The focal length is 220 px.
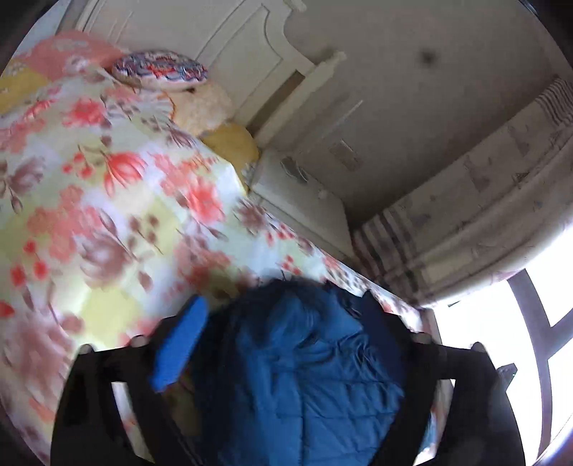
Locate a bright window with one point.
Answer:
[537, 340]

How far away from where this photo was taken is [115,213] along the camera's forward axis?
6.74 inches

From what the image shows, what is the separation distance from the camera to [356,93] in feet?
2.716

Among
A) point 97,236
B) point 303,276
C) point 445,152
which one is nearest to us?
point 97,236

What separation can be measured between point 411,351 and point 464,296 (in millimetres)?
793

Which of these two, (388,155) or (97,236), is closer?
(97,236)

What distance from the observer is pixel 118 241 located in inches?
6.58

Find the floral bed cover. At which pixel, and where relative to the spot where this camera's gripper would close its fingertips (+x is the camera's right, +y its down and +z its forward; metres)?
[107,214], offset (-0.176, -0.057, 0.031)

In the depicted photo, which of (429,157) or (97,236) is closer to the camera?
(97,236)

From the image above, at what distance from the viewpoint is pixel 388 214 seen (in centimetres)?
99.2

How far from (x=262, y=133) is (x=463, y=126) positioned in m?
1.104

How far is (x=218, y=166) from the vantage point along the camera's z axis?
0.348 m

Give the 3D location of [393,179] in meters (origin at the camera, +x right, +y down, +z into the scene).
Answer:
(0.597, -0.329, 1.131)

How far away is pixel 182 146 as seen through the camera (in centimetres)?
28.4

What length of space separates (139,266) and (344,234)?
36.57 inches

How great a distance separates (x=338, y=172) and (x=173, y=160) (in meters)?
0.990

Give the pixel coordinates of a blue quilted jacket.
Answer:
(304, 376)

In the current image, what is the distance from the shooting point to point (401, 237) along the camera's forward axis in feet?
3.132

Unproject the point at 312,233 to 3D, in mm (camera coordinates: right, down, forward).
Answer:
(94, -15, 858)

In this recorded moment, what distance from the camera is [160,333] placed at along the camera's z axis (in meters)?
0.073
